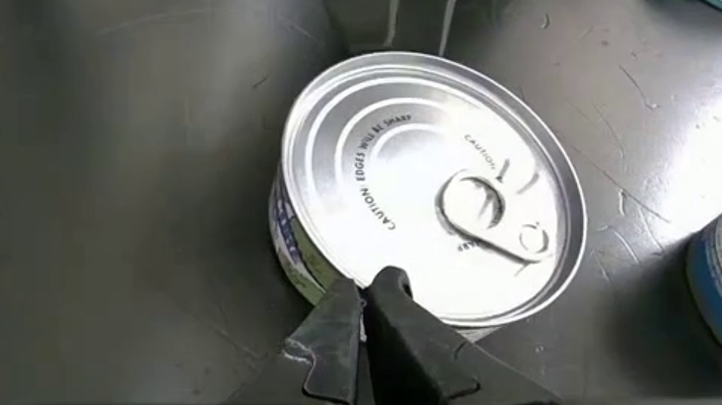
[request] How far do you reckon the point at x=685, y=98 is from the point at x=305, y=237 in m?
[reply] Roughly 0.222 metres.
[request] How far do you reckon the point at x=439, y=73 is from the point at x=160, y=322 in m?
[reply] Roughly 0.104 metres.
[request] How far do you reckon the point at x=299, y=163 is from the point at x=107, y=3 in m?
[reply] Roughly 0.122 metres.
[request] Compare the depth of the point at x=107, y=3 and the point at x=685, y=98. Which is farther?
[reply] The point at x=685, y=98.
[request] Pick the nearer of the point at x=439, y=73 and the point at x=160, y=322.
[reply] The point at x=160, y=322.
